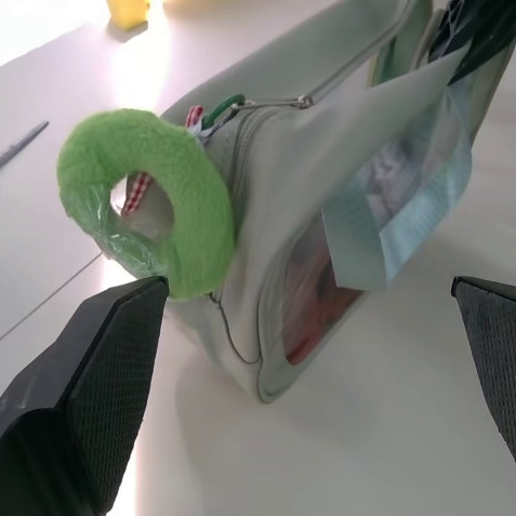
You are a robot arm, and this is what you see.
estimated width of the keychain ... 8.0 cm.
the keychain z distance from camera ... 16.3 cm.
